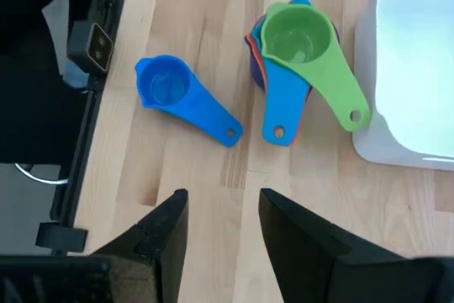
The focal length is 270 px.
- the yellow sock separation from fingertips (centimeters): no yellow sock visible
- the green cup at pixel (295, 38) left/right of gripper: right
